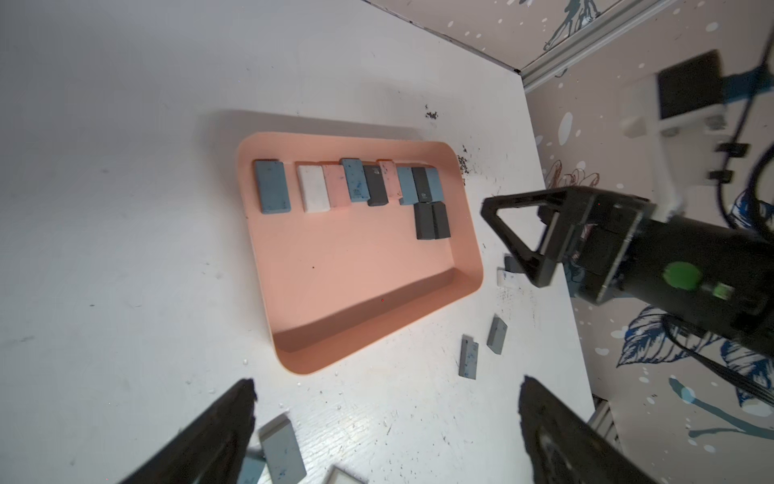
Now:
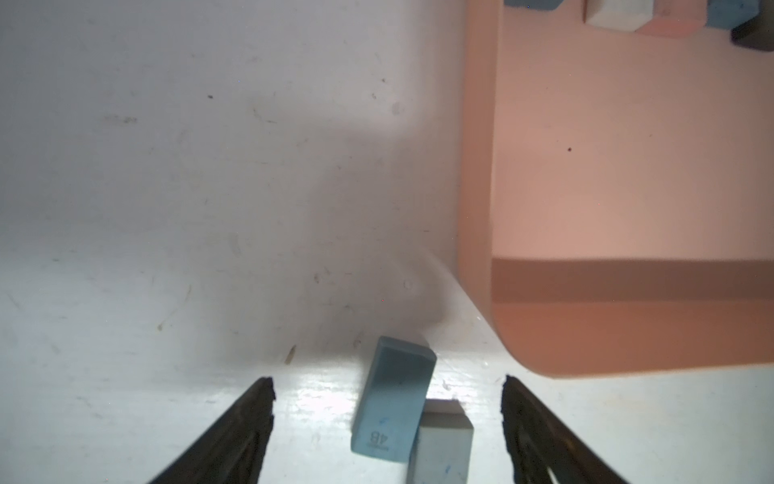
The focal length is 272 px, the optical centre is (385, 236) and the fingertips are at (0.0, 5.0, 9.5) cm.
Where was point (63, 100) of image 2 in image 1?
out of view
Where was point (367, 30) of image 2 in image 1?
[192, 241]
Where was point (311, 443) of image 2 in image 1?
out of view
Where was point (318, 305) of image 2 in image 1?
[192, 396]
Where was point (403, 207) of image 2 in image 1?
[233, 323]
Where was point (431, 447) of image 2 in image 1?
[272, 446]
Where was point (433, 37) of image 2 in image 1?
[231, 235]
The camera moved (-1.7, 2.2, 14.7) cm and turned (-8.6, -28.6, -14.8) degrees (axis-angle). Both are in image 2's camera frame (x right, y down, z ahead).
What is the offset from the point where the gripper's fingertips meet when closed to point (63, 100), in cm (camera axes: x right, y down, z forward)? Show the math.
Same point in image 1: out of view, so can't triangulate
Depth ≈ 9.9 cm
Right of the camera ≈ -11.7 cm
Down from the camera ≈ -4.7 cm
From the fingertips = (right, down, depth) − fingertips = (-11.7, -4.7, 9.9) − (0.0, 5.0, 9.5) = (-11.7, -9.7, 0.4) cm
Would the fingertips close on that exact spot? no
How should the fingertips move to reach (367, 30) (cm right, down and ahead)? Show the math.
Same point in image 1: (192, 241)
Lens distortion: small, but non-square pixels can throw off triangulation
Depth ≈ 10.9 cm
Right of the camera ≈ -0.7 cm
Down from the camera ≈ -7.7 cm
From the fingertips = (right, down, depth) − fingertips = (-0.7, -7.7, 10.9) − (0.0, 5.0, 9.5) = (-0.7, -12.7, 1.4) cm
Would the fingertips close on that exact spot? no
